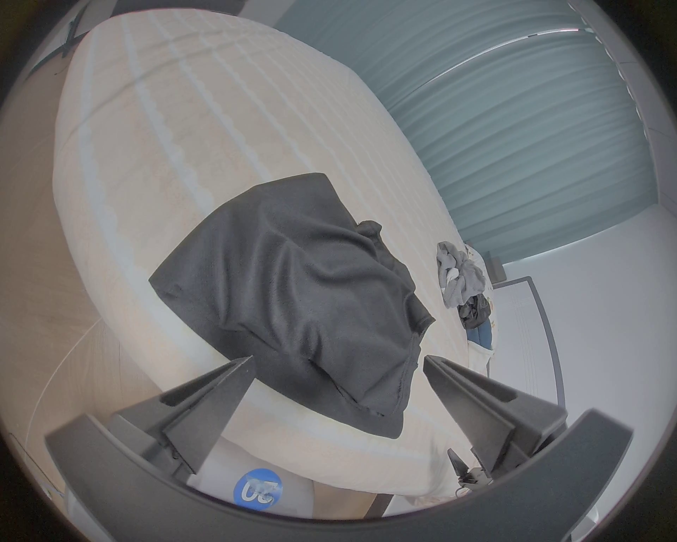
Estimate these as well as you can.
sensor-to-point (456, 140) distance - 107 cm.
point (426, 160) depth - 127 cm.
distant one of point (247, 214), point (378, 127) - Point (378, 127).
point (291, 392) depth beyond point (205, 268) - 2 cm.
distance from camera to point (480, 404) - 4 cm.
